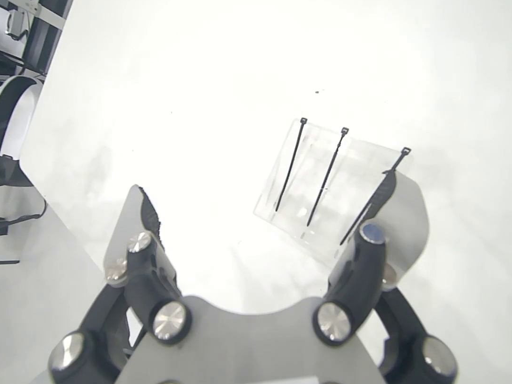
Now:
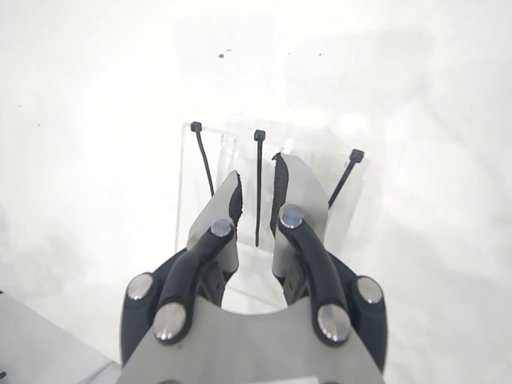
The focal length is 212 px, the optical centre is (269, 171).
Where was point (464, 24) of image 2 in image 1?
[484, 105]
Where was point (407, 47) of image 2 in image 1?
[446, 111]
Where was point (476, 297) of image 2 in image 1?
[491, 311]
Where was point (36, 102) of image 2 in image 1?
[185, 102]
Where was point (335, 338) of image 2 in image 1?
on the gripper
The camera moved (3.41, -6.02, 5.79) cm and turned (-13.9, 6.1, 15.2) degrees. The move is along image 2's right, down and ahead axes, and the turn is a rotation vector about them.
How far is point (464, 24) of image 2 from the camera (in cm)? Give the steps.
Same point in image 1: (484, 105)
Lens distortion: small
Without the rotation = (484, 105) rotated by (13.9, -6.1, -15.2) degrees = (437, -3)
Parallax in x = 437 − 464 = -27 px
Pixels from centre = 437 − 269 = 168 px
Depth = (focal length × move right − pixels from centre × move ahead) / parallax = (212 × 3.41 − 168 × 5.79) / (-27) = (722.92 − 972.72) / (-27) = -249.8 / (-27) = 9.3 cm
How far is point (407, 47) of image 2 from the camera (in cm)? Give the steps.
Same point in image 1: (446, 111)
Lens distortion: small
Without the rotation = (446, 111) rotated by (13.9, -6.1, -15.2) degrees = (401, 12)
Parallax in y = 12 − 47 = -35 px
Pixels from centre = 12 − 171 = -159 px
Depth = (focal length × move down − pixels from centre × move ahead) / parallax = (212 × (-6.02) − (-159) × 5.79) / (-35) = (-1276.24 − (-920.61)) / (-35) = -355.63 / (-35) = 10.2 cm
